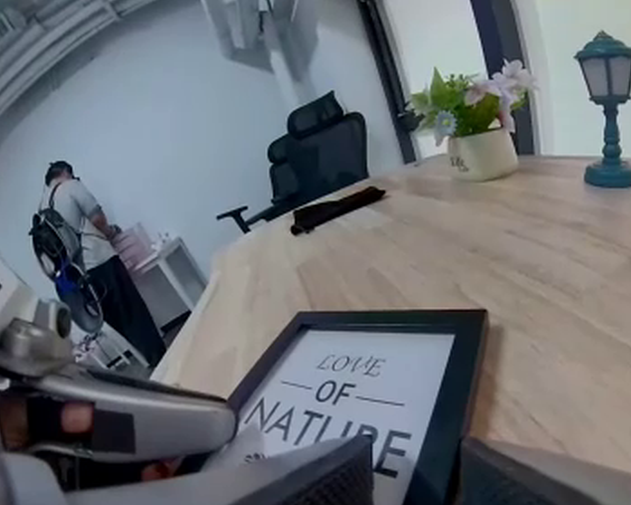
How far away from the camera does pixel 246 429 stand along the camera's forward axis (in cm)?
14.7

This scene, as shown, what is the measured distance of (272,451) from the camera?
126mm

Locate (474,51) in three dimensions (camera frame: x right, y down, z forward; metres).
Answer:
(0.527, -0.813, 0.835)

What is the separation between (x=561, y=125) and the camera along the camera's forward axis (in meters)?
0.603

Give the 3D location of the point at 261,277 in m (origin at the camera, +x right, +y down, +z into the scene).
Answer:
(-0.079, 0.035, 0.411)

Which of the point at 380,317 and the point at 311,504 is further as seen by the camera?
the point at 380,317

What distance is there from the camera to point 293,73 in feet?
6.801

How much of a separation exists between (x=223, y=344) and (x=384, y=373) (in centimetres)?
20.1

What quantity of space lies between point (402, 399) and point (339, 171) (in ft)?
4.852

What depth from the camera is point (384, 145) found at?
1613 millimetres

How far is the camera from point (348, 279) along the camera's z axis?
27.3 cm

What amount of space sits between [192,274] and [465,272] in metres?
2.836

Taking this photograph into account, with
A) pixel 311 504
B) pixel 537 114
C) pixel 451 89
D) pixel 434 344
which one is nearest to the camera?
pixel 311 504

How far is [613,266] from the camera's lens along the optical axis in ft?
0.362

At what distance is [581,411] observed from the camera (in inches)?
2.41

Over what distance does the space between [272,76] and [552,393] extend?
9.357 feet

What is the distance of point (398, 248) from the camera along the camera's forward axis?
0.934 ft

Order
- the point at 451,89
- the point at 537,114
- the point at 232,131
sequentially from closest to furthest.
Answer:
1. the point at 451,89
2. the point at 537,114
3. the point at 232,131

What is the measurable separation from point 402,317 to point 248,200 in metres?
2.595

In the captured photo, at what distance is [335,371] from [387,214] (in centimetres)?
31.3

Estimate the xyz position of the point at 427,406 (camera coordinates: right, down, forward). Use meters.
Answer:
(0.046, 0.069, 0.101)

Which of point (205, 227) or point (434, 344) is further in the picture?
point (205, 227)

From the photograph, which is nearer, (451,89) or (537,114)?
(451,89)
